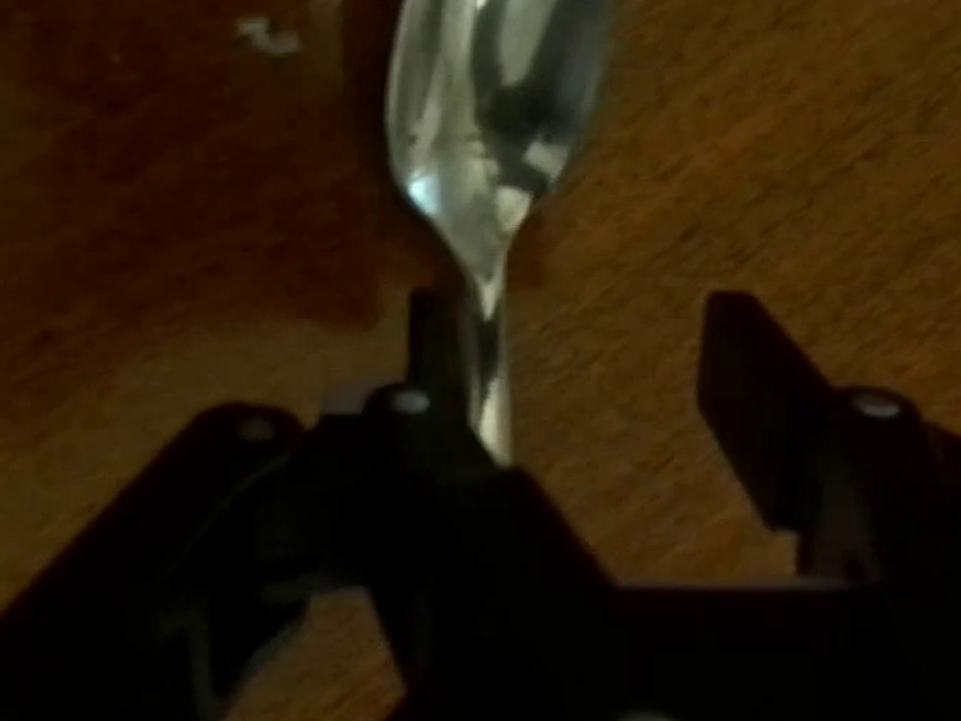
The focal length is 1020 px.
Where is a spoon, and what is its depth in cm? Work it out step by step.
Location: (499, 51)
Endpoints: (387, 134), (559, 174)
Size in pixels = √((559 − 387)² + (174 − 134)²) = 177 px
Actual size ≈ 3.3 cm
Depth = focal length × actual size / size in pixels = 1020 × 3.3 / 177 = 19.0 cm
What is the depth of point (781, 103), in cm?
20.5
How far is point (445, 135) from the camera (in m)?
0.18
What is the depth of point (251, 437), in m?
0.12
